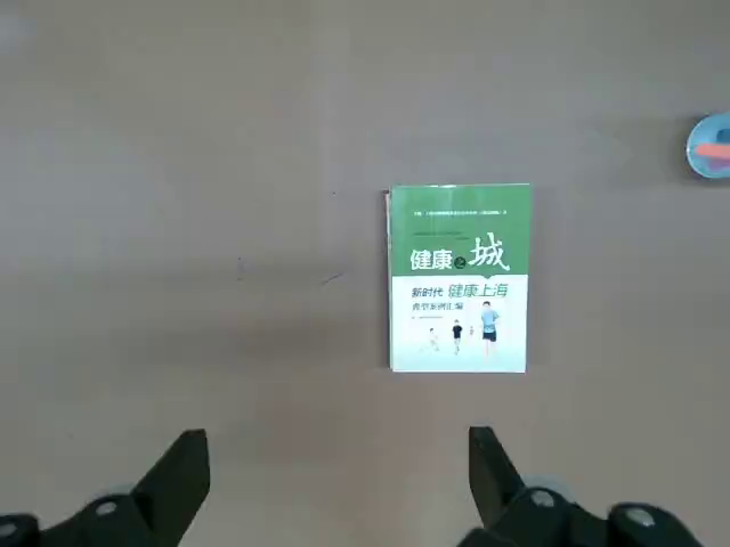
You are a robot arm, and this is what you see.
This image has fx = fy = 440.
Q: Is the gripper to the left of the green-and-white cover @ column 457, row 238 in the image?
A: yes
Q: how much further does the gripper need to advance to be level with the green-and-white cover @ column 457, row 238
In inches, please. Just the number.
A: 16.0
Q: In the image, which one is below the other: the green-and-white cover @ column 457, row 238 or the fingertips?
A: the fingertips
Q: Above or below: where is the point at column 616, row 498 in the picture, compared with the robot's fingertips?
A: below
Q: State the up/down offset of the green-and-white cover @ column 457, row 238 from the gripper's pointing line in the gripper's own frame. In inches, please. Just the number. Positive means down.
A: -2.1
